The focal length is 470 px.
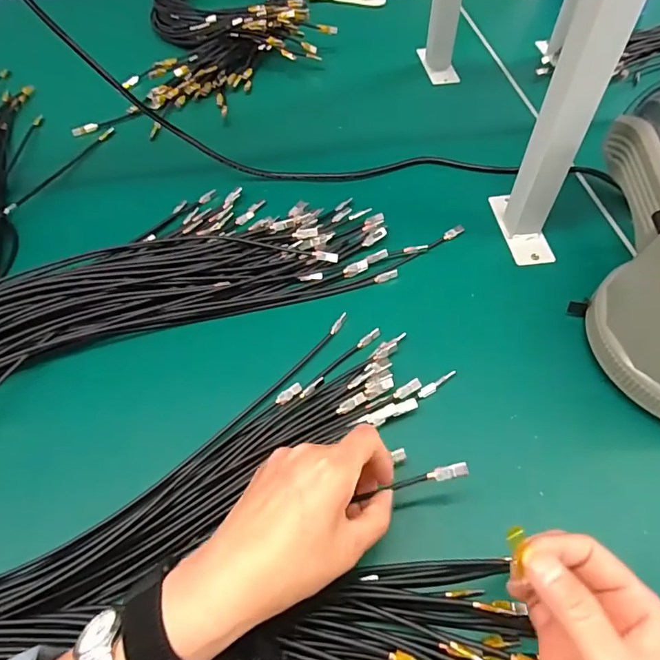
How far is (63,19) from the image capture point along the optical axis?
0.715 m

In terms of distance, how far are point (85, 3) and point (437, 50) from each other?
56.4 cm

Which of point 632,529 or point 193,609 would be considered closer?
point 193,609

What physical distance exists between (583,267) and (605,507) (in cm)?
22.4

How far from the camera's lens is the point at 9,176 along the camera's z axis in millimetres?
578

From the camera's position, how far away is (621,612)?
221 millimetres

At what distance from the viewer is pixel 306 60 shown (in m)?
0.667

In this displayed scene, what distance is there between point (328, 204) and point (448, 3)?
0.331m

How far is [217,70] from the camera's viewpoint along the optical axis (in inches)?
26.18

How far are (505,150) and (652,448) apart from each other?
1.204 ft

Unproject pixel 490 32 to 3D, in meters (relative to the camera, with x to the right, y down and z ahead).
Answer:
(0.262, -0.486, 0.742)

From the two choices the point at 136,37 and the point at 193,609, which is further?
the point at 136,37

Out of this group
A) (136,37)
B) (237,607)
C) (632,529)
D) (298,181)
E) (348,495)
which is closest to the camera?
(237,607)

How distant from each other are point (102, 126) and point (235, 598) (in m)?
0.623

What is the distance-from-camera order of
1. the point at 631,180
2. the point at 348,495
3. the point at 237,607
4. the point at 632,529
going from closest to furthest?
the point at 237,607
the point at 348,495
the point at 632,529
the point at 631,180

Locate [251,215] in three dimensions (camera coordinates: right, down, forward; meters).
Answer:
(-0.086, -0.126, 0.512)

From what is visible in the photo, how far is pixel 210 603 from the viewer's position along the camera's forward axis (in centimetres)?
23.0

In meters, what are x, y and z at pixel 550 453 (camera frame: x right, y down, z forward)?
(0.166, 0.093, 0.355)

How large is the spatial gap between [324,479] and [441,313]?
0.227 metres

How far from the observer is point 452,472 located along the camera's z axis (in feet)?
0.985

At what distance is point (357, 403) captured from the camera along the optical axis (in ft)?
1.217

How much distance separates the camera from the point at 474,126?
587 mm

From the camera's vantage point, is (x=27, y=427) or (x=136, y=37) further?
(x=136, y=37)
